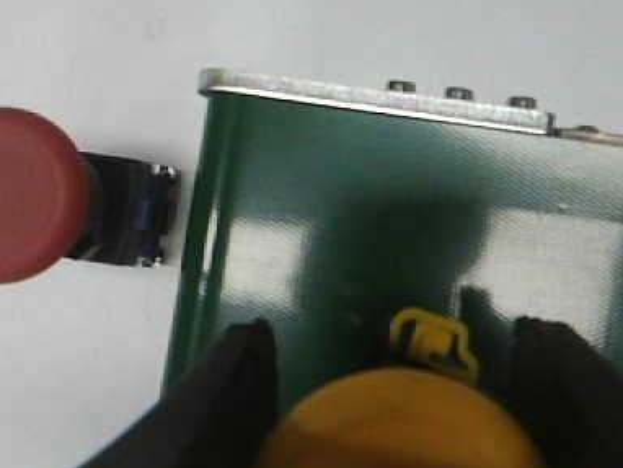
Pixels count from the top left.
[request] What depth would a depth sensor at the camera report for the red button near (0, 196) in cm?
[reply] Approximately 18 centimetres.
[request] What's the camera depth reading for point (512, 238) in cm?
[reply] Approximately 17 centimetres.
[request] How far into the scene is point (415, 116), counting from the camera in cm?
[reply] Approximately 18 centimetres.
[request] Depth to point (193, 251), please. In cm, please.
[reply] Approximately 19 centimetres.
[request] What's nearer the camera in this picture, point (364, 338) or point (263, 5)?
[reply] Point (364, 338).
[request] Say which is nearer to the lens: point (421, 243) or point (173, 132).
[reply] Point (421, 243).
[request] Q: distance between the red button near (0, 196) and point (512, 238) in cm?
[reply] Approximately 11 centimetres.
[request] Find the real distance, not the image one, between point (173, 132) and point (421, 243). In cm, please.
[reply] Approximately 11 centimetres.
